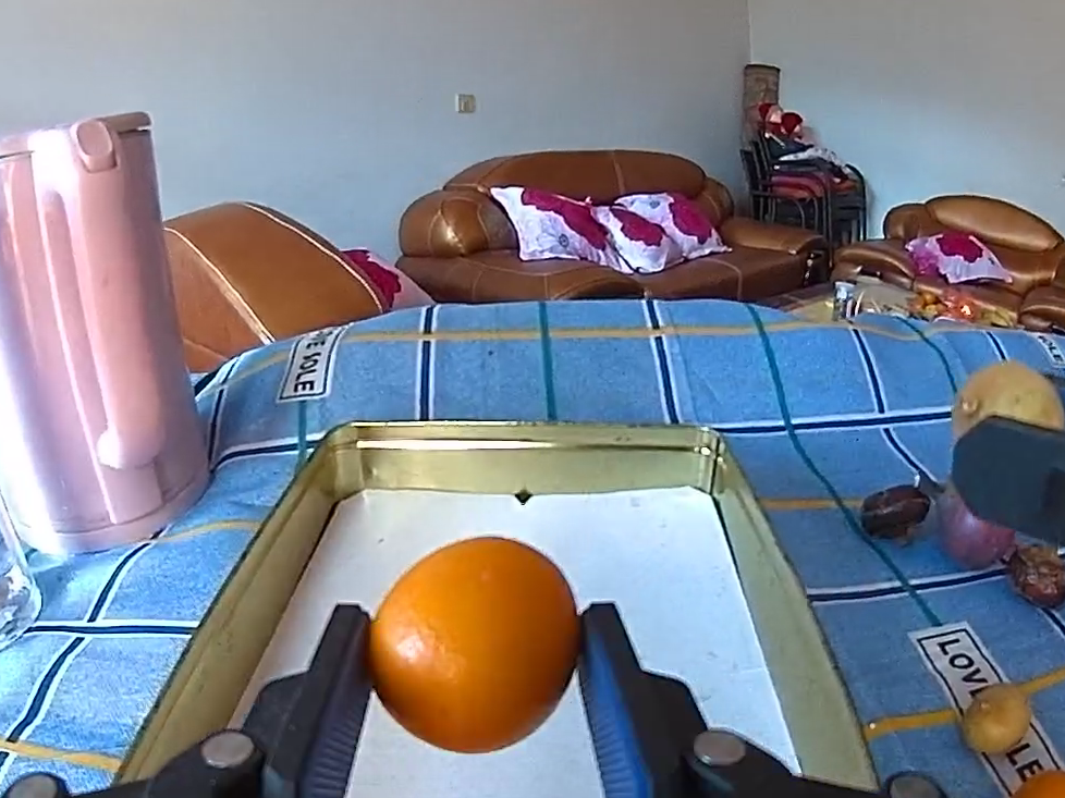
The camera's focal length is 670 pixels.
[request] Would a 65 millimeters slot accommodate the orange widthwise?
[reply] Yes
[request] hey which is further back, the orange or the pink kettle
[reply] The pink kettle
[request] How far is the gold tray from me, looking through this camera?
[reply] Around 240 millimeters
